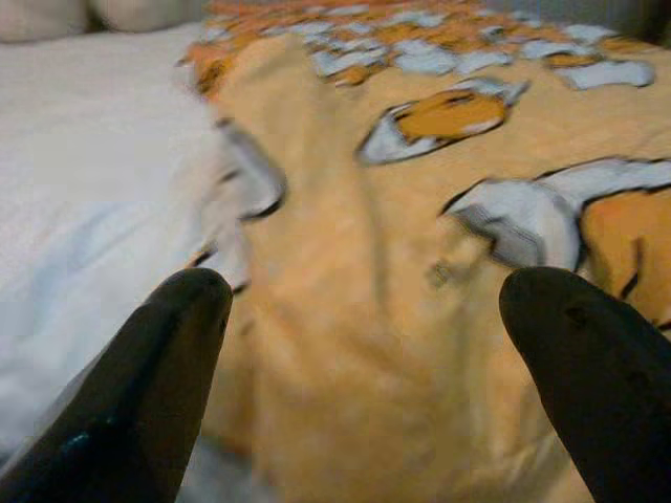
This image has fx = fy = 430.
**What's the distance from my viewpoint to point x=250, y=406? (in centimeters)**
Maybe 25.3 cm.

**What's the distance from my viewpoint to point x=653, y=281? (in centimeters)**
Maybe 29.2 cm.

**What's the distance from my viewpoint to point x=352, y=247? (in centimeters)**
Maybe 25.9 cm.

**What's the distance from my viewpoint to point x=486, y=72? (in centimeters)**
Maybe 57.8 cm.

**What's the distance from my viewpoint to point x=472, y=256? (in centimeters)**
Maybe 29.0 cm.

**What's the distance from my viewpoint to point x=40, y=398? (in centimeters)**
Maybe 26.6 cm.

